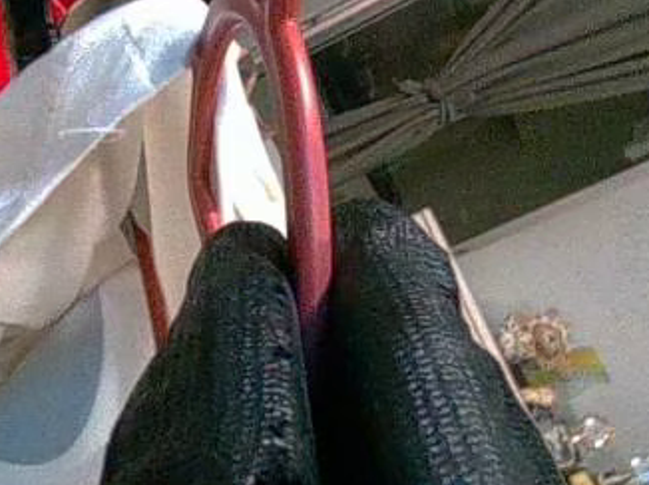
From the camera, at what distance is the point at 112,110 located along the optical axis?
149mm

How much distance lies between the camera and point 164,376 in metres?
0.067

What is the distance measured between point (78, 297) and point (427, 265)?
0.507ft

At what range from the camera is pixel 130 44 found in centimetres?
15.2

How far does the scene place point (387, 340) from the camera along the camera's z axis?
0.069 meters

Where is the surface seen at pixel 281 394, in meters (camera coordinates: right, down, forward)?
(-0.003, 0.011, 0.063)

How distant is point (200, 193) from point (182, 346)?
0.089 m

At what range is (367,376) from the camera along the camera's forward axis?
0.220 feet

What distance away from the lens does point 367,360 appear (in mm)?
68

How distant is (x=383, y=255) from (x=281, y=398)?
0.070 feet

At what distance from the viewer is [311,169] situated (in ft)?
0.260

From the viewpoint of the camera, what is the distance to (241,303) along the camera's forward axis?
0.230 feet

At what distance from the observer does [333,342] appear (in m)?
0.075

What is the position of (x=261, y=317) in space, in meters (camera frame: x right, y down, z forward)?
(-0.005, 0.006, 0.069)

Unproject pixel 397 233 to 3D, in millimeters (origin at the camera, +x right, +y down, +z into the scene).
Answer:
(7, -1, 83)

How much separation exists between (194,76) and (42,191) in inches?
1.61
